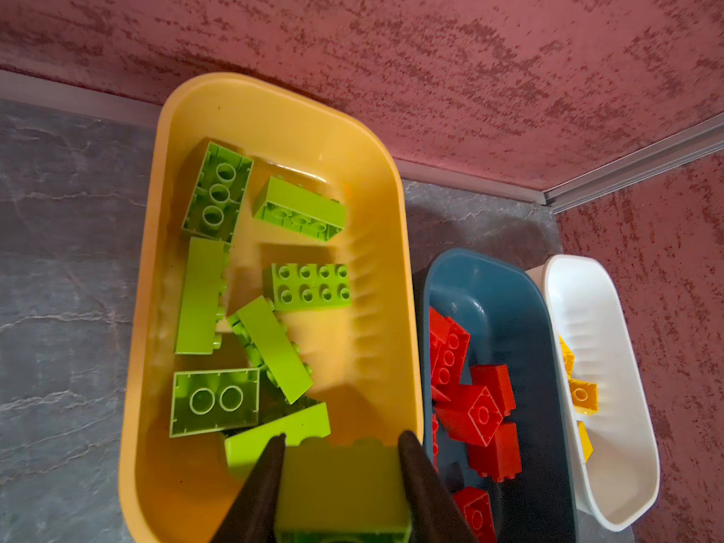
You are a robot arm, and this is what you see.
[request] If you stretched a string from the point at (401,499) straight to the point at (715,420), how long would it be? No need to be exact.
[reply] 584 millimetres.
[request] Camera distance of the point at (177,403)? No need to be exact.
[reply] 173 millimetres.
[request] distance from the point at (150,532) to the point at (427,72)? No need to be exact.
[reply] 308 millimetres.
